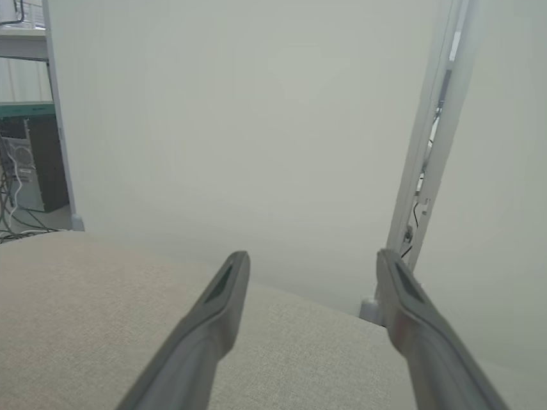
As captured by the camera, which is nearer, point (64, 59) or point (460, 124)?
point (460, 124)

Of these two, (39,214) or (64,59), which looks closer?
(64,59)

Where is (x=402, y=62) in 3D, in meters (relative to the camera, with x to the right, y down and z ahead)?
(0.232, -0.257, 0.566)

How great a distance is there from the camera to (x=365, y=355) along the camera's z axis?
0.36 metres

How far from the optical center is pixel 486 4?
0.49 m

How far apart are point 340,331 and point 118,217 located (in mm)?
807

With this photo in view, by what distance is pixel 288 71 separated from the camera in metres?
0.66

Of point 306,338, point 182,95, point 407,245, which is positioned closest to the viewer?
point 306,338

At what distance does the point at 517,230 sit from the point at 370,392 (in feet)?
1.47

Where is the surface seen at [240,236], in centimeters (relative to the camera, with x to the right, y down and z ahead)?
(-8.1, 8.2, 80.7)

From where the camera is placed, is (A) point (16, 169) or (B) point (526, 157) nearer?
(B) point (526, 157)

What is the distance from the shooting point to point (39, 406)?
0.28 meters

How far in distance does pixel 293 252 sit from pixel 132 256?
1.131 ft

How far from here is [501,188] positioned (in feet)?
1.75

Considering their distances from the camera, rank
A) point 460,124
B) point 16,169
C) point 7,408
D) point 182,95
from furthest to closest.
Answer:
1. point 16,169
2. point 182,95
3. point 460,124
4. point 7,408

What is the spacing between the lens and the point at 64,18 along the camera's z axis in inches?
34.94

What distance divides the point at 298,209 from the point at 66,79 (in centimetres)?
73.4

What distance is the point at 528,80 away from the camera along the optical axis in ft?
1.59

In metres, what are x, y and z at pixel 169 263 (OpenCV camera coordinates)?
(-0.176, 0.100, 0.553)

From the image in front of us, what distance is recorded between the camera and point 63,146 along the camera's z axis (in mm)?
1006

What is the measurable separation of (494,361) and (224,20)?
92.4cm

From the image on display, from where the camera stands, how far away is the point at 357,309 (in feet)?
2.35

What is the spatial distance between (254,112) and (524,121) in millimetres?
517
